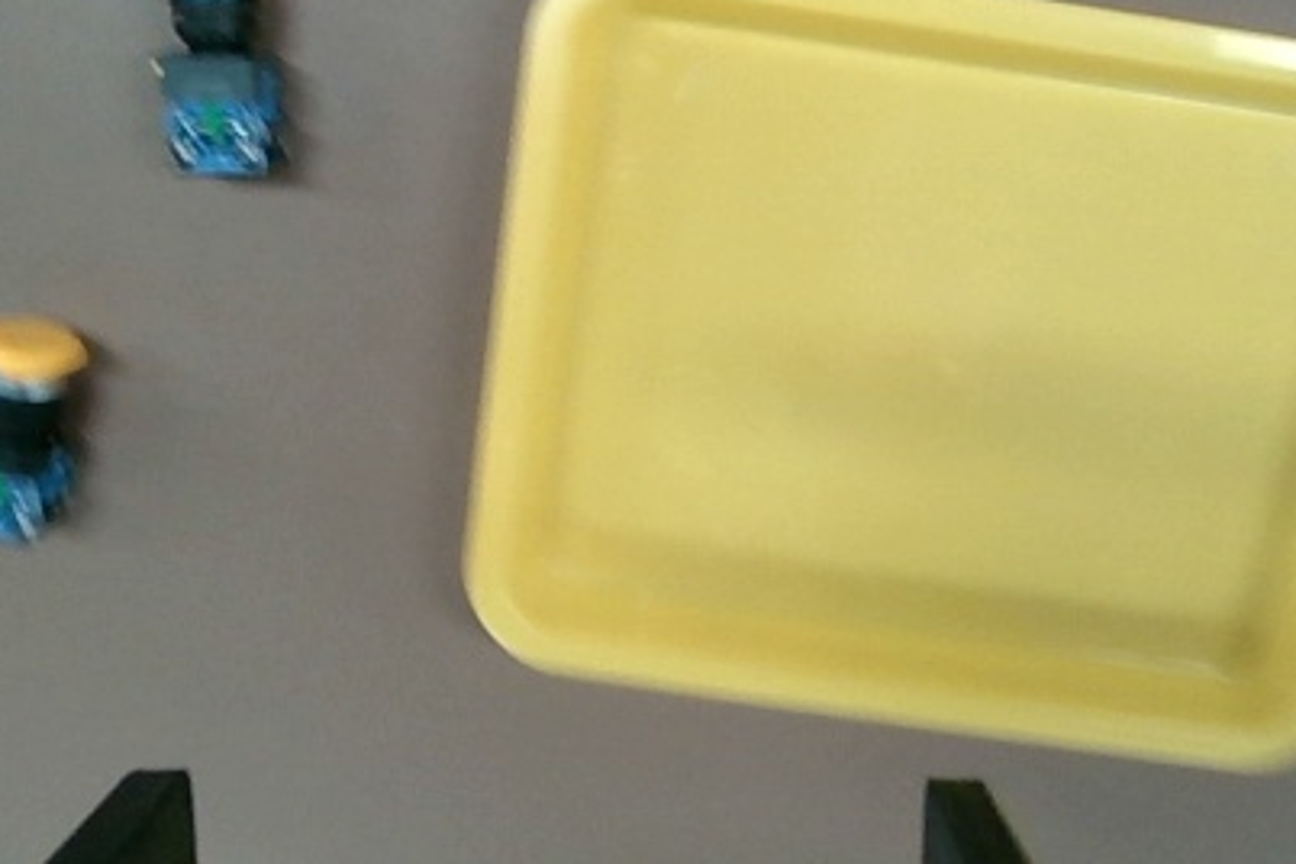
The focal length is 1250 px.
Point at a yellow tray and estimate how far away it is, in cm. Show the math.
Pixel: (981, 359)
Endpoints: (931, 728), (1038, 1)
Span in the image = sqrt((1038 - 931)^2 + (728 - 1)^2) = 735 px
True span: about 26.7 cm
Depth = focal length * true span / span in the image = 1250 * 26.7 / 735 = 45.4 cm
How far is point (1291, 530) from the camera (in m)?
0.474
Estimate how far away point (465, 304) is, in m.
0.465
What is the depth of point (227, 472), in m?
0.486
